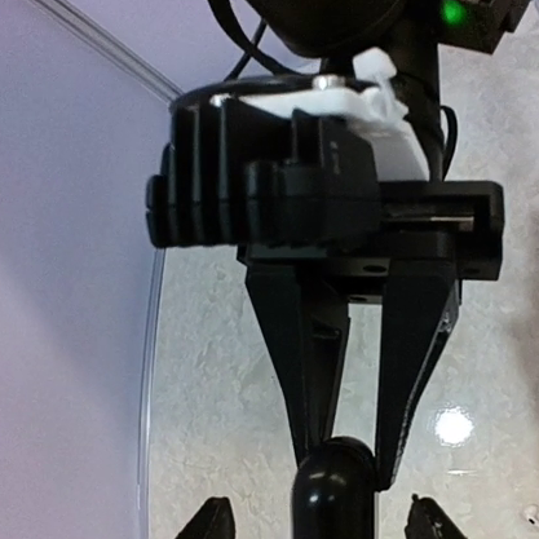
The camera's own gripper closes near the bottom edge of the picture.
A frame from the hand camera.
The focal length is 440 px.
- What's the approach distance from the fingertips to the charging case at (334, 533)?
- approx. 17mm
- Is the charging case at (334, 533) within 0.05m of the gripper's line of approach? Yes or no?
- yes
